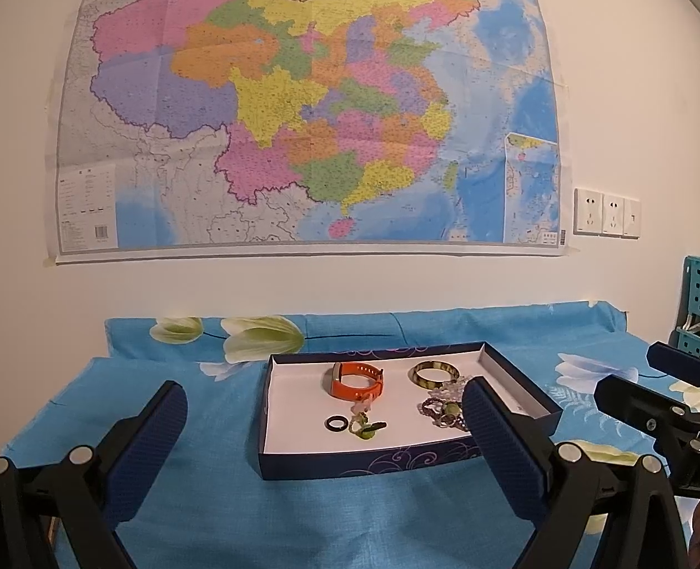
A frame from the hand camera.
1. How far from the camera would you say pixel (564, 132) is?
20.0 inches.
2. What's the distance to pixel (362, 482) from the camera position?
9.9 inches.
3. Distance of pixel (212, 252) from the lens?
18.8 inches.
4. Tell me the distance from the camera to pixel (490, 142).
19.4 inches.
5. From this vantage point, how far off is pixel (601, 150)?
20.7 inches.
6. Which one's nearer, pixel (106, 106) or pixel (276, 486)?
Pixel (276, 486).
